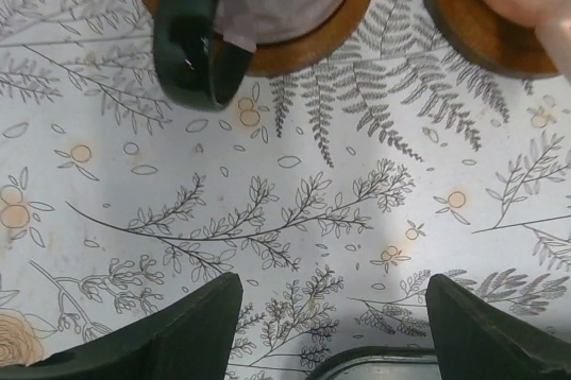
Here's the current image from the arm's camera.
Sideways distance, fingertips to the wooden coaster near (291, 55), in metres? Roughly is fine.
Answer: Close to 0.02 m to the left.
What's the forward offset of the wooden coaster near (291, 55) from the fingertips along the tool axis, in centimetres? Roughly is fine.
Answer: Around 9 cm to go.
